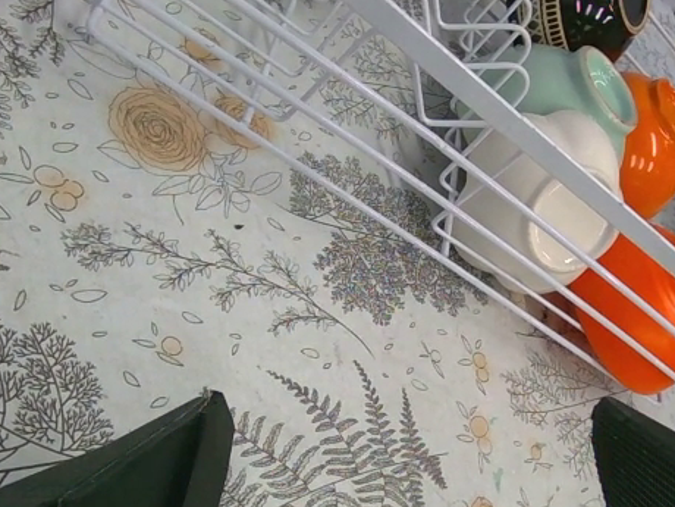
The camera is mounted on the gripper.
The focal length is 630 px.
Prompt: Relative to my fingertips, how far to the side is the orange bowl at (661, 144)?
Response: 0.169 m to the right

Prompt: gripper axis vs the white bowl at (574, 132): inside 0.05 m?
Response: no

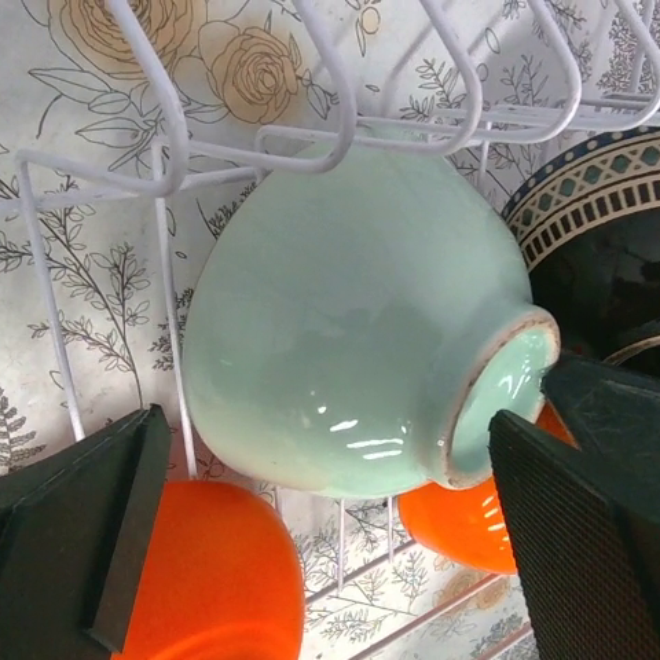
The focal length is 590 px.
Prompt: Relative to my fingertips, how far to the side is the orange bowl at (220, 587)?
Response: 0.031 m to the left

